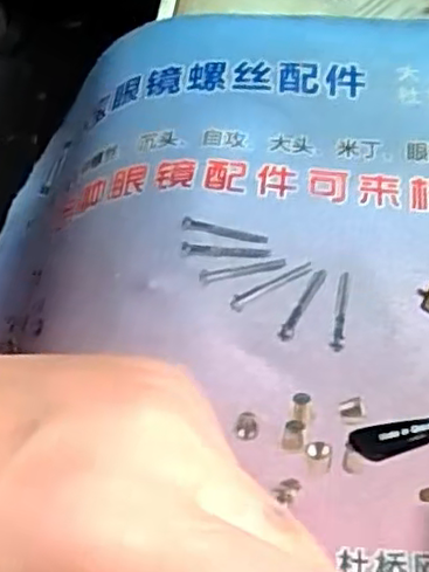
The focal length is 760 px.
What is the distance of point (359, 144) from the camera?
0.243 m

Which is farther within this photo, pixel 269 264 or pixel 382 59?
pixel 382 59

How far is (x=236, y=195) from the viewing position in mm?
233

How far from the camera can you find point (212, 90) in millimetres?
255

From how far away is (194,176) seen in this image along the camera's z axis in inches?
9.30

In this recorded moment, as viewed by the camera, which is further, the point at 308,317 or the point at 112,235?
the point at 112,235

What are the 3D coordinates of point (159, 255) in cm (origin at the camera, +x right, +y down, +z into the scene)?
(-1.6, -0.9, 22.6)

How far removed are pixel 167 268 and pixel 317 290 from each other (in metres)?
0.044

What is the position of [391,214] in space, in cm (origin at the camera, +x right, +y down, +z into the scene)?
(5.5, -2.3, 23.2)

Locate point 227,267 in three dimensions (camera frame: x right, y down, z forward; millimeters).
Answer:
(4, -6, 222)

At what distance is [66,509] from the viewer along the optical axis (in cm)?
13.6

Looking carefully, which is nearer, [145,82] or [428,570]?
[428,570]

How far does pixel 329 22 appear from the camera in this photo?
263 millimetres

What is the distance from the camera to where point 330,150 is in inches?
9.54

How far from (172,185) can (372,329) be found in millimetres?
76

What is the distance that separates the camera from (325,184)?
236 mm

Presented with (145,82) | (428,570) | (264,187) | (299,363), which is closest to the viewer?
(428,570)

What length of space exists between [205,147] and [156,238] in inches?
1.44

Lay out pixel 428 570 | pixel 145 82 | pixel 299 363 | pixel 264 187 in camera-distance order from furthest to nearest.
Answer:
pixel 145 82
pixel 264 187
pixel 299 363
pixel 428 570

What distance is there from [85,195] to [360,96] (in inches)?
3.92

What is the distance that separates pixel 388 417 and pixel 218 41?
144mm

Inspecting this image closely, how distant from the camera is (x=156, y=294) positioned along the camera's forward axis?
221 mm

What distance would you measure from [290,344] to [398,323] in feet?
0.104
